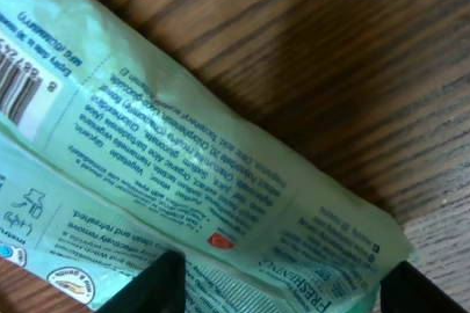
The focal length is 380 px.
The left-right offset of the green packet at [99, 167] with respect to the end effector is 40 millimeters to the left.
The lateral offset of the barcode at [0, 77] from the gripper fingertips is 58 millimeters to the left.
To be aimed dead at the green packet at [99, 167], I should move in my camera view up.
